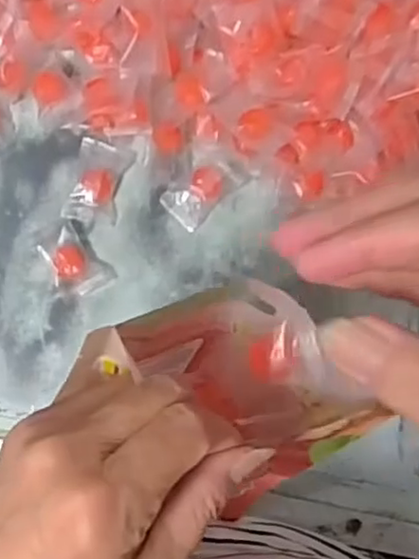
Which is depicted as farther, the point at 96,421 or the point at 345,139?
the point at 345,139

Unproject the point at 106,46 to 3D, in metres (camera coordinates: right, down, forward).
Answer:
(-0.068, -0.147, 0.446)

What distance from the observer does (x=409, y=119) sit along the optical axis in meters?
0.45

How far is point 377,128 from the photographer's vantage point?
1.458 feet

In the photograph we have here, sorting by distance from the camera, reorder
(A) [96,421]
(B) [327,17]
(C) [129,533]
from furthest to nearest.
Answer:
1. (B) [327,17]
2. (A) [96,421]
3. (C) [129,533]

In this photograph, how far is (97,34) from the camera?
1.428 ft

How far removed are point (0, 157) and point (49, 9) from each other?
99mm

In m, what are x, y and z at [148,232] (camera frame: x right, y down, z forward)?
(-0.043, -0.030, 0.457)

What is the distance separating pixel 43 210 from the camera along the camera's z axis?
446 mm

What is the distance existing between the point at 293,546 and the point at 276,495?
39 millimetres

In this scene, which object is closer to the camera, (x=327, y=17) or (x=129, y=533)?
(x=129, y=533)

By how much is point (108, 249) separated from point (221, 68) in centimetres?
14.1

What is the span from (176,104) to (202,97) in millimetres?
18

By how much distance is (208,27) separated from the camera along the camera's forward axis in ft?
1.51

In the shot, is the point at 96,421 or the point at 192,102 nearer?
the point at 96,421

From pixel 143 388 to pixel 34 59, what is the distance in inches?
12.51

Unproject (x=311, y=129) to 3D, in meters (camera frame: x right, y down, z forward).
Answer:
(0.068, -0.097, 0.460)

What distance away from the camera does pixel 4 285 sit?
1.425ft

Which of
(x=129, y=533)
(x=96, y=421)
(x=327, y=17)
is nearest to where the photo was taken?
(x=129, y=533)

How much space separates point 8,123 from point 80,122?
4.9 centimetres

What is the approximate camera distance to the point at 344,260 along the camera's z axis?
200mm

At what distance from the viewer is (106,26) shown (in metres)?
0.44

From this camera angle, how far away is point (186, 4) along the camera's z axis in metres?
0.44
